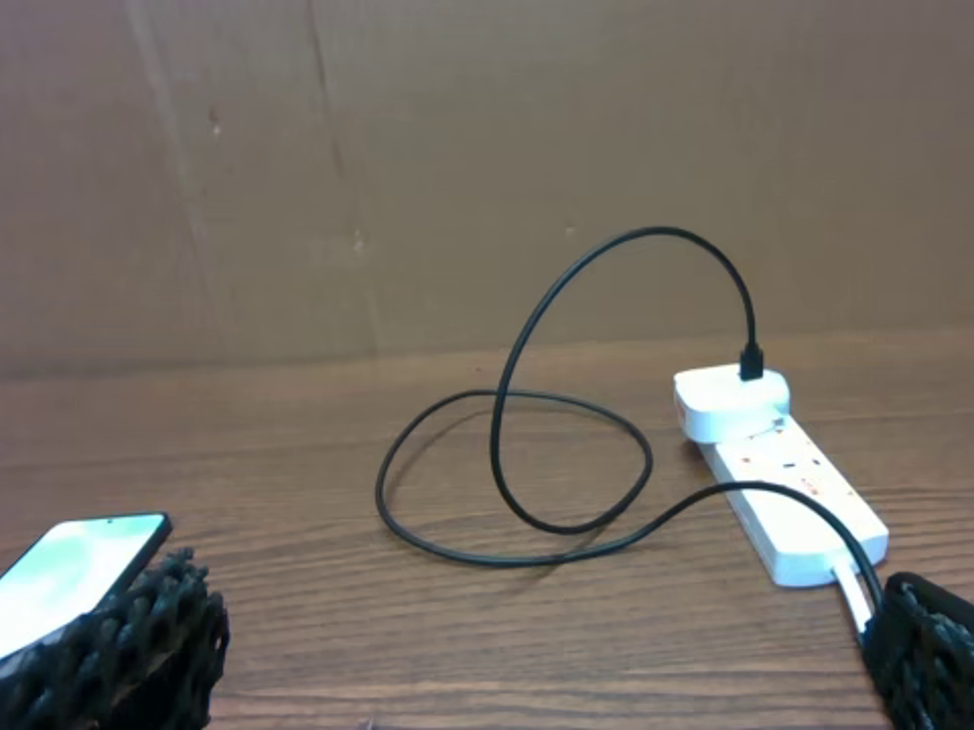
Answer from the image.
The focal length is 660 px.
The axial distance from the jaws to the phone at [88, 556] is 8.9 inches.
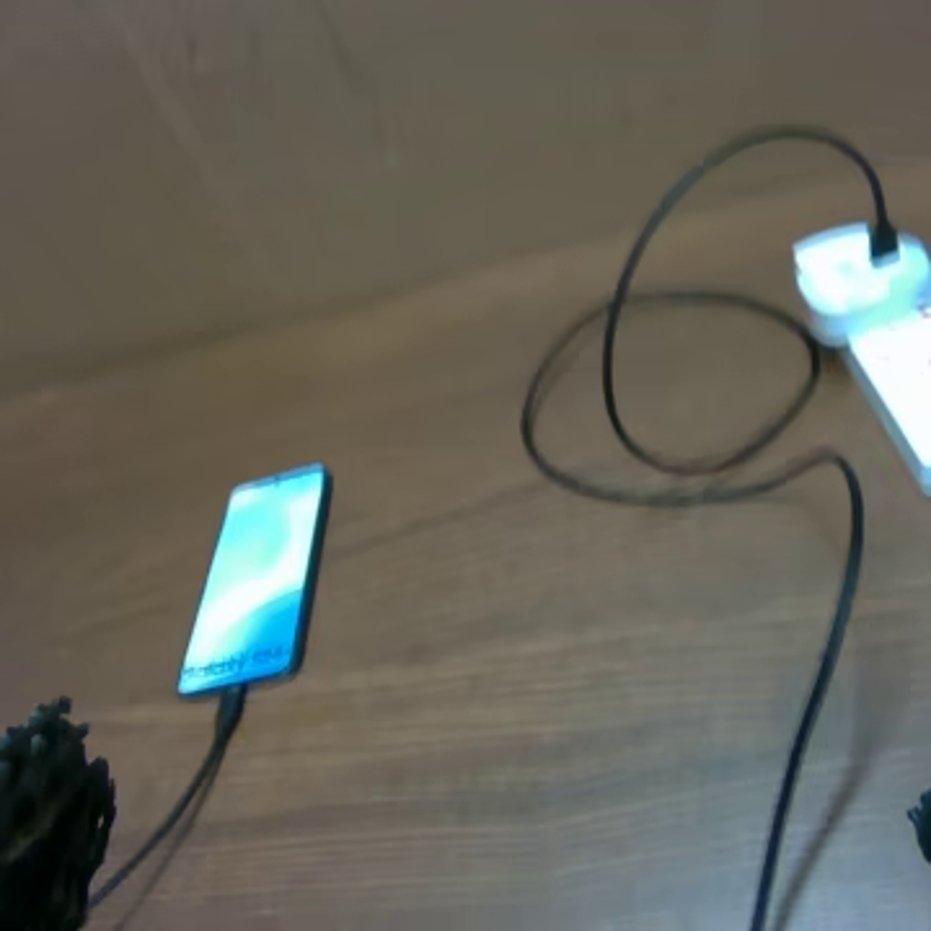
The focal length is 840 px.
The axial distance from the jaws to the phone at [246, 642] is 12.5 inches.
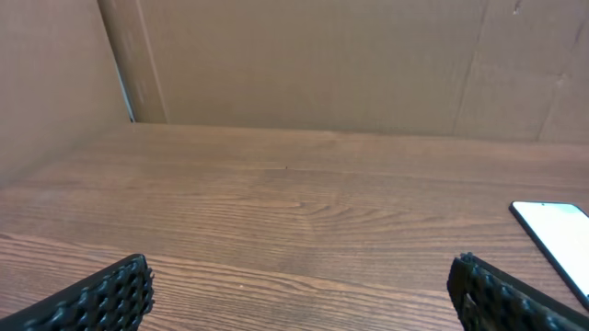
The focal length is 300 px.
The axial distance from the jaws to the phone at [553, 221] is 8.2 inches.
